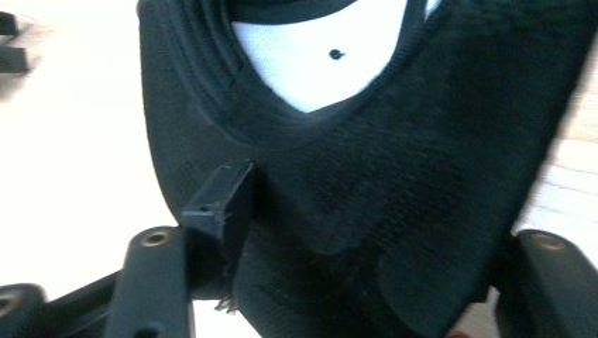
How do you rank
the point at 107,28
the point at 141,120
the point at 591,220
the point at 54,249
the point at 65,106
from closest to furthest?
the point at 591,220
the point at 54,249
the point at 141,120
the point at 65,106
the point at 107,28

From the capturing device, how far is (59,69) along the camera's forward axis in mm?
288

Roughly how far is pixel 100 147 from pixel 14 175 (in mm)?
80

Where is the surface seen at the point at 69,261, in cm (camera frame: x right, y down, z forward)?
(-13.4, 5.5, 17.9)

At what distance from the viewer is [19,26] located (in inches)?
14.44

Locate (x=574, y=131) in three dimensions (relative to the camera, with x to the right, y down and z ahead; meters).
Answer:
(0.116, -0.016, 0.128)

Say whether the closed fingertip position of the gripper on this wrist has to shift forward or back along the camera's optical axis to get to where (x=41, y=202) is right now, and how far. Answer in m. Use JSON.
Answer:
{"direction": "forward", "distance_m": 0.097}

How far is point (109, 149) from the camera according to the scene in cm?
21.2

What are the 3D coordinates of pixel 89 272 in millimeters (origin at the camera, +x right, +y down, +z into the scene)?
(-118, 59, 171)

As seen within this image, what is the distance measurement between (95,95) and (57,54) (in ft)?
0.353

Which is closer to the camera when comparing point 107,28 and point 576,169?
point 576,169

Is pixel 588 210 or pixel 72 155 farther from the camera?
pixel 72 155

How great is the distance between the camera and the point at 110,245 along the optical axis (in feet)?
0.575

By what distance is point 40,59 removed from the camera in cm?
31.0

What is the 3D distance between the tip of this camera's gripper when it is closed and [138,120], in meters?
0.166

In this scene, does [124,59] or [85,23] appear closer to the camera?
[124,59]

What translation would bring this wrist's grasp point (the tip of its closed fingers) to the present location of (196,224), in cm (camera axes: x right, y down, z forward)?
(-3.2, 0.6, -4.2)

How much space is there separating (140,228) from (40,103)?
192 mm

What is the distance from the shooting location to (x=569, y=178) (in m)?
0.123

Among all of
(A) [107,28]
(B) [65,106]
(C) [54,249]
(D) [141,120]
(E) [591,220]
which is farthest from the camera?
(A) [107,28]

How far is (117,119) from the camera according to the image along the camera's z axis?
225mm

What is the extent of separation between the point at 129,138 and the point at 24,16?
320mm

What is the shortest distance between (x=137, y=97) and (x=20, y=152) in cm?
11.0

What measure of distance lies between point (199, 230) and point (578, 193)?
0.468ft

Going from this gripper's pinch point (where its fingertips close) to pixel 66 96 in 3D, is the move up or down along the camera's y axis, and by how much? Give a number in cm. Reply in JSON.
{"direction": "up", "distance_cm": 6.9}

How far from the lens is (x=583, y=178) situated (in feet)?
0.400

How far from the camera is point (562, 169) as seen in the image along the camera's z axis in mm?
125
